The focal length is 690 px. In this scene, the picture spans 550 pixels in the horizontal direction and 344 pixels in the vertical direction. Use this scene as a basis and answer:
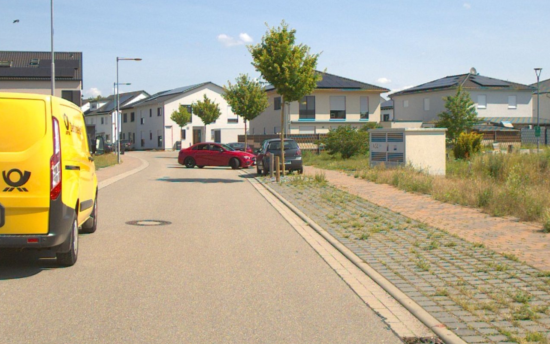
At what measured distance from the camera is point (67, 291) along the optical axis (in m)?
7.01

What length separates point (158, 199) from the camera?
1776cm

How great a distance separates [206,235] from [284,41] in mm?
15042

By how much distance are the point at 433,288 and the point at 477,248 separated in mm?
2489

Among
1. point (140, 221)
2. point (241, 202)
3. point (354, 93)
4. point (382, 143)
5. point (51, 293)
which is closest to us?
point (51, 293)

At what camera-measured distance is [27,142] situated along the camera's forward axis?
7.50m

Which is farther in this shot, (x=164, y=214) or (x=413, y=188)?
(x=413, y=188)

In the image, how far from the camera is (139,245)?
10.1 metres

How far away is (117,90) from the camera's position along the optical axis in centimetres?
4336

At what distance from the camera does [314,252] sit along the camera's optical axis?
9766 millimetres

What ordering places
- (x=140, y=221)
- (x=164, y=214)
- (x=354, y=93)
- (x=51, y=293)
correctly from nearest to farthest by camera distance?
1. (x=51, y=293)
2. (x=140, y=221)
3. (x=164, y=214)
4. (x=354, y=93)

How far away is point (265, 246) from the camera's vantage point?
404 inches

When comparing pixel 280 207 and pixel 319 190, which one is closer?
pixel 280 207

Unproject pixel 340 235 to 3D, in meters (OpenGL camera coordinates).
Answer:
(1.04, -0.96, -11.14)

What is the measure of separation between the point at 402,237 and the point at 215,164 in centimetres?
2840

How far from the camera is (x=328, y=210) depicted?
14.9m

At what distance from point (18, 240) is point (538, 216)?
8.85 m

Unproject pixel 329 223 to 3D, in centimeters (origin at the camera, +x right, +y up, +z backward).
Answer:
(99, -89, -1271)

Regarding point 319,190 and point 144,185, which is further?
point 144,185

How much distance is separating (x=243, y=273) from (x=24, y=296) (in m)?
2.47

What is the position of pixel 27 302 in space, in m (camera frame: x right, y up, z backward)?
(-2.36, -1.18, -6.54)

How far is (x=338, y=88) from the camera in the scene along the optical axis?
66.2 metres

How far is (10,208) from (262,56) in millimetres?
17877
